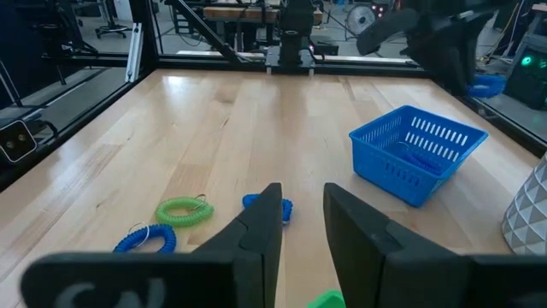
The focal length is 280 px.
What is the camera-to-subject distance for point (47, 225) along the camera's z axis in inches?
11.13

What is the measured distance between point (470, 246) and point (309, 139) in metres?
0.25

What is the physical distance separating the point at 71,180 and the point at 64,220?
0.251 feet

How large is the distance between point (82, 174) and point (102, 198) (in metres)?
0.07

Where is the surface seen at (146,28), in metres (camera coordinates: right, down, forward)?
(-0.334, -0.333, 0.730)

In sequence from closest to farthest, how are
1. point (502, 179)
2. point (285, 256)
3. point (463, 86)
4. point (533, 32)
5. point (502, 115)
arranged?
point (285, 256) < point (463, 86) < point (502, 179) < point (502, 115) < point (533, 32)

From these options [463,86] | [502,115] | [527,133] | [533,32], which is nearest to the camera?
[463,86]

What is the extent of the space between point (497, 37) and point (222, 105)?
3.64 m

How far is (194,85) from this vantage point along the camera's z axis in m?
0.66

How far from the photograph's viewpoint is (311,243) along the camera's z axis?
0.28m

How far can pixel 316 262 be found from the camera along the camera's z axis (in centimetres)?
25.7

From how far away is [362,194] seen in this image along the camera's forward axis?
0.34 m

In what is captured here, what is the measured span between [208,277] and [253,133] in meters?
0.43

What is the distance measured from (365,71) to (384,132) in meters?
0.42

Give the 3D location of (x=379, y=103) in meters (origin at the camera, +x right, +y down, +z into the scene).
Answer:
(0.231, -0.111, 0.596)

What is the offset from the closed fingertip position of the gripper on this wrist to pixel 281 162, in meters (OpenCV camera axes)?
(0.002, -0.008, 0.286)

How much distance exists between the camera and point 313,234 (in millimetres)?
285

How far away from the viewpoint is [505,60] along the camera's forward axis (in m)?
2.83

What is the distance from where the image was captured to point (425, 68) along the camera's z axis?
317mm

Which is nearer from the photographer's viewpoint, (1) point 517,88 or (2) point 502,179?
(2) point 502,179

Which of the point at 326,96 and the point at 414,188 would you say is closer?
the point at 414,188

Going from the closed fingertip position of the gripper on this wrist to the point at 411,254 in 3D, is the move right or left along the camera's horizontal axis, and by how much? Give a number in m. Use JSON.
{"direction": "right", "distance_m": 0.019}

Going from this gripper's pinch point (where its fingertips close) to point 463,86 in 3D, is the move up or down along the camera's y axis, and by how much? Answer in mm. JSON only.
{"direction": "up", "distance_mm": 91}

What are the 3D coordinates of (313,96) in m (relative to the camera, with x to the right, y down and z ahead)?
(0.090, -0.129, 0.614)

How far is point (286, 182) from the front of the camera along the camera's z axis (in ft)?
1.17

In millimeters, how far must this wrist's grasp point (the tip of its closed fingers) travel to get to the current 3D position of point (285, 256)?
171
